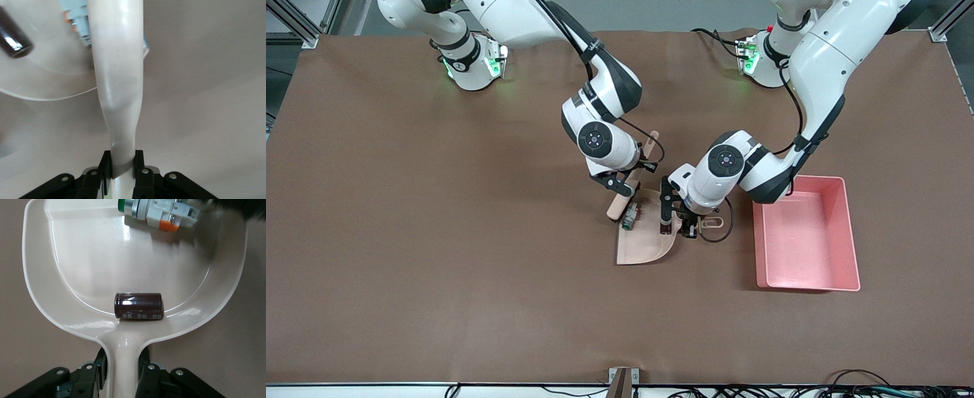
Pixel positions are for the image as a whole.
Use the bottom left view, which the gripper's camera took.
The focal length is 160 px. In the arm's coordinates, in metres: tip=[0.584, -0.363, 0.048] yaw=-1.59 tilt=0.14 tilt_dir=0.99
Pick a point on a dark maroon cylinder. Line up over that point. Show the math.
Dark maroon cylinder: pixel (138, 306)
Going straight down, the gripper lands at: (124, 360)
Error right in the picture ≈ 0.014 m
Error up in the picture ≈ 0.055 m
Picture right, in the arm's axes = (cos(yaw), sin(yaw)) = (cos(-1.59), sin(-1.59)) = (-0.019, -1.000)
Picture up, in the arm's axes = (-sin(yaw), cos(yaw)) = (1.000, -0.019)
Move = error right × picture right + error up × picture up = 0.014 × (-0.019, -1.000) + 0.055 × (1.000, -0.019) = (0.055, -0.015) m
Goal = tip + move = (0.584, -0.363) + (0.055, -0.015) = (0.639, -0.378) m
Length of the move = √(0.055² + (-0.015)²) = 0.057 m
Lined up already (within 0.02 m)? 0.057 ≥ 0.02, so no
